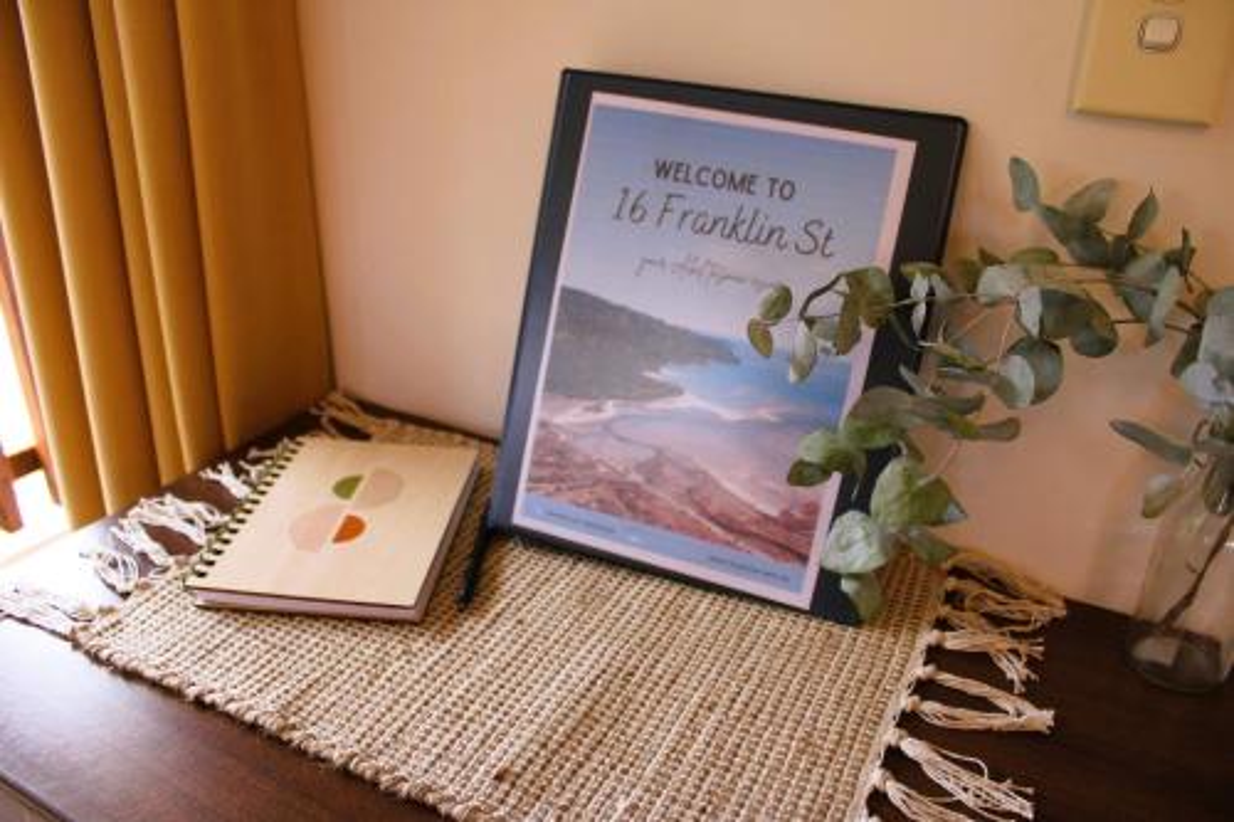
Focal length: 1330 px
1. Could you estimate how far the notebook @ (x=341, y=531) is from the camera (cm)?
88.1 cm
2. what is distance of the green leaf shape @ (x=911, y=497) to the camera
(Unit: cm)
73.2 cm
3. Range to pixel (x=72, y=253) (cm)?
95.3 cm
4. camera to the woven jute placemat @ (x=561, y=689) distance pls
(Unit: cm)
79.0 cm
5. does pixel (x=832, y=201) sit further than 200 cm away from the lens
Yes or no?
no
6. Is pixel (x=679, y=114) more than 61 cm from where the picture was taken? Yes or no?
yes
